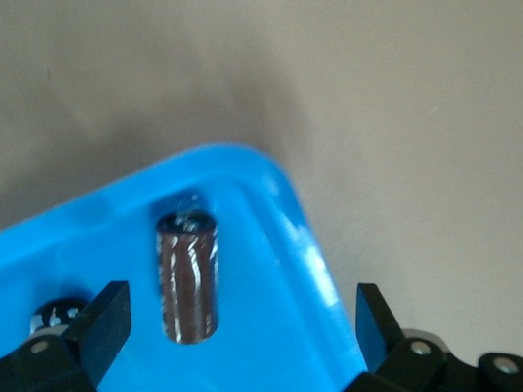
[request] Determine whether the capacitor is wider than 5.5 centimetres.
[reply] No.
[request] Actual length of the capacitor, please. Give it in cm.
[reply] 6.2 centimetres.
